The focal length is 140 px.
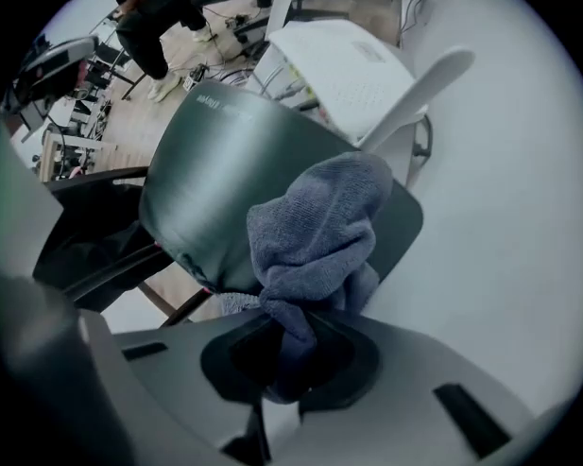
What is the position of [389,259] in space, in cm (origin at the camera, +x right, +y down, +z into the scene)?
(7.9, 2.1, 10.1)

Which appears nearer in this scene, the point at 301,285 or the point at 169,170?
the point at 301,285

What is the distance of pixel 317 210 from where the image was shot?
3.50 inches

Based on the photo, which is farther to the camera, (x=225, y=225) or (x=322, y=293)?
(x=225, y=225)

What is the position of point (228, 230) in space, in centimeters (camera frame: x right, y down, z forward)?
(-5.4, -0.2, 11.7)

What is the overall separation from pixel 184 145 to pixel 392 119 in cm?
19.7

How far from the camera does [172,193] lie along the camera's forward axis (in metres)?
0.118

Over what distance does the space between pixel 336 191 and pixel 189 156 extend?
0.133m

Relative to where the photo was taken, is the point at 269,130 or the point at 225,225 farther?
the point at 225,225

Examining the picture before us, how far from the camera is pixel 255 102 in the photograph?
9.0 centimetres

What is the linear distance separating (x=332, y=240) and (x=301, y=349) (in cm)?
7.9

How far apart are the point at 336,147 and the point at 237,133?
0.078m

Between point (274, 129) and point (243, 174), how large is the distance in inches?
1.64

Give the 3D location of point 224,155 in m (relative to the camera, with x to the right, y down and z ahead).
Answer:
(-0.055, -0.064, 0.103)

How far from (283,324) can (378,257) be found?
86 mm

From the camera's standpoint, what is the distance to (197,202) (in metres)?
0.116

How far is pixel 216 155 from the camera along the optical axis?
10.4 centimetres

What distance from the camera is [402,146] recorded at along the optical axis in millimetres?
123

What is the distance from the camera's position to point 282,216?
95 mm

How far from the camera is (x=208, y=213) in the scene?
116 mm

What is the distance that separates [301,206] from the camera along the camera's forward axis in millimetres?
90
